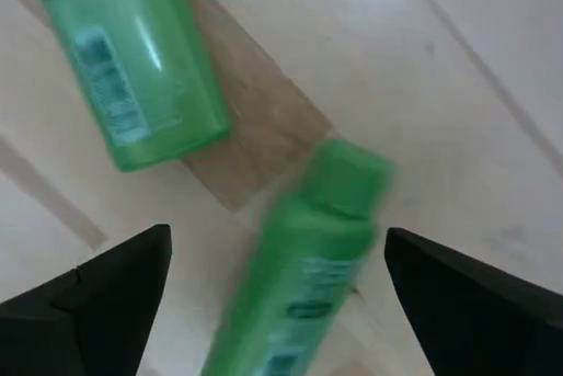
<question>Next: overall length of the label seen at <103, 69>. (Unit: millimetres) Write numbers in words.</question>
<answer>thirty-one millimetres</answer>
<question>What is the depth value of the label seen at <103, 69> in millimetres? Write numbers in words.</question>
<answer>ninety-three millimetres</answer>
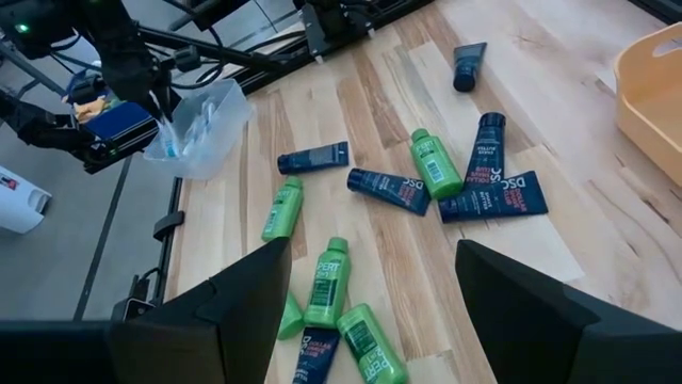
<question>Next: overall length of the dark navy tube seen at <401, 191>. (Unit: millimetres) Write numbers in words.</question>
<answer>one hundred four millimetres</answer>
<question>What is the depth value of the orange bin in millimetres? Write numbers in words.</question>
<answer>three hundred thirty-four millimetres</answer>
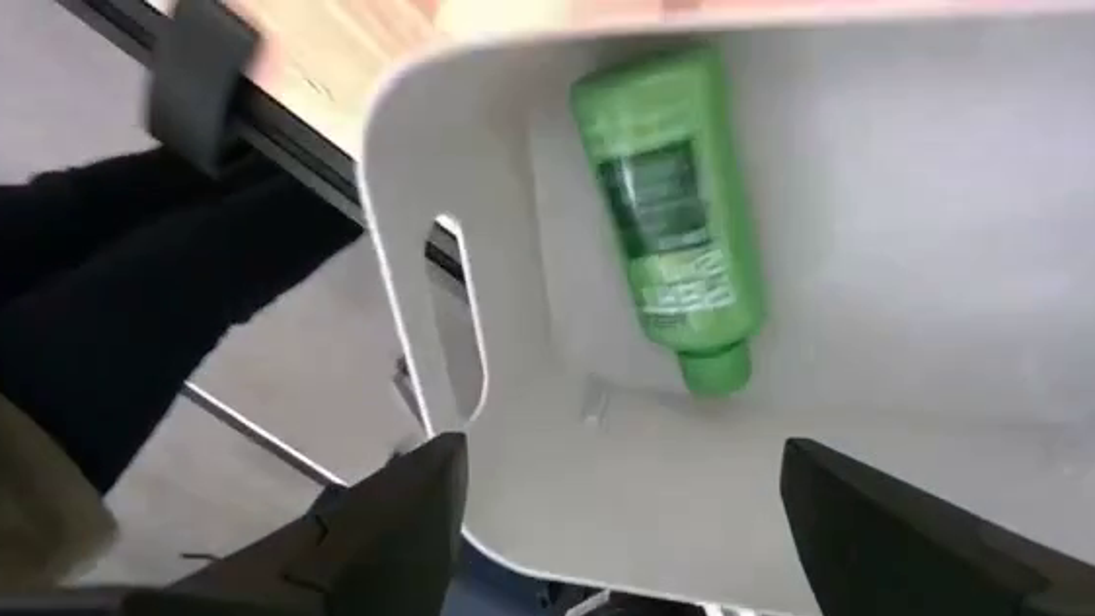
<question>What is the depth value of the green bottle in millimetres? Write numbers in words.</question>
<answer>one hundred fifty-four millimetres</answer>
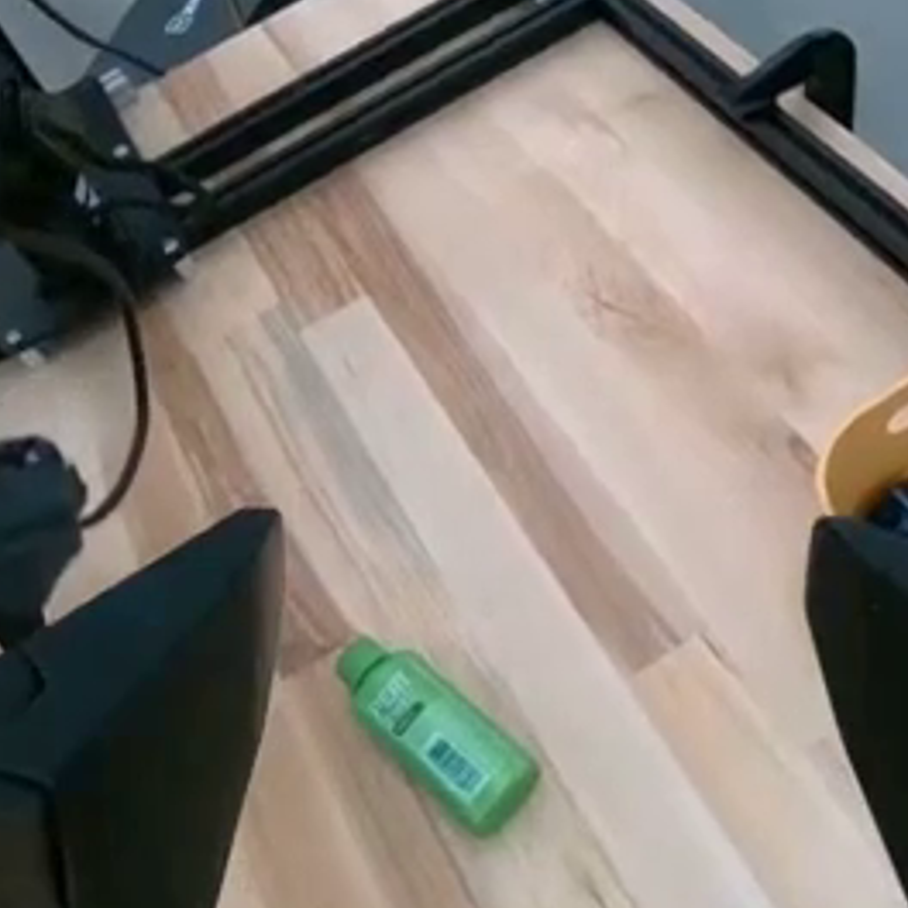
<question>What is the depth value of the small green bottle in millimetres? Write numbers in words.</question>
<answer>four hundred fifty-six millimetres</answer>
